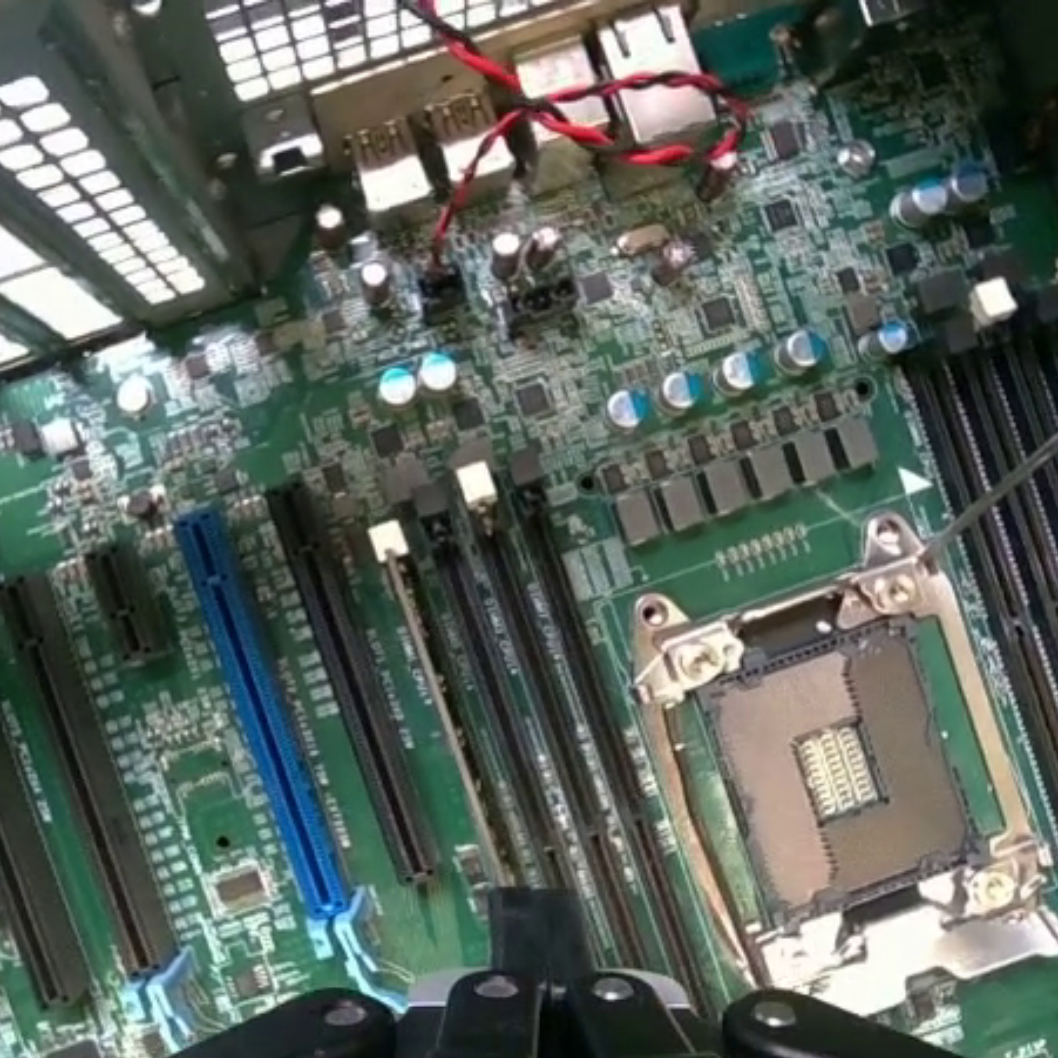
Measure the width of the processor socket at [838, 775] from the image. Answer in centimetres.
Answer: 7.8 centimetres
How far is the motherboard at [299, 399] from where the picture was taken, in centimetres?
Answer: 20.5 centimetres
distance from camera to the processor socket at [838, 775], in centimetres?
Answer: 20.8 centimetres
